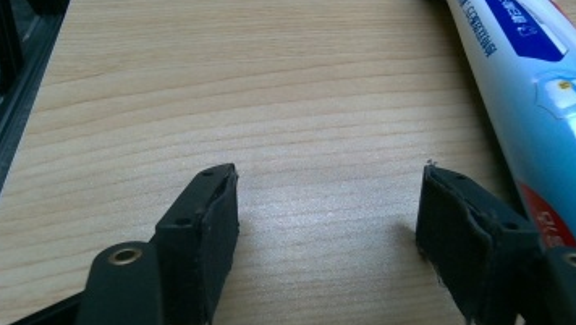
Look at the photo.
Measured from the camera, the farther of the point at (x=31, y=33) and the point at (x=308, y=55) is the point at (x=31, y=33).
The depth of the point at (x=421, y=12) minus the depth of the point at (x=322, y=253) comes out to 59 millimetres.
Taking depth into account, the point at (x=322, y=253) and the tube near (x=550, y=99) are 75 millimetres apart.
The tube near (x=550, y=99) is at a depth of 92 millimetres.
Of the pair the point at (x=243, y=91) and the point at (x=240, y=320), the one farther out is the point at (x=243, y=91).
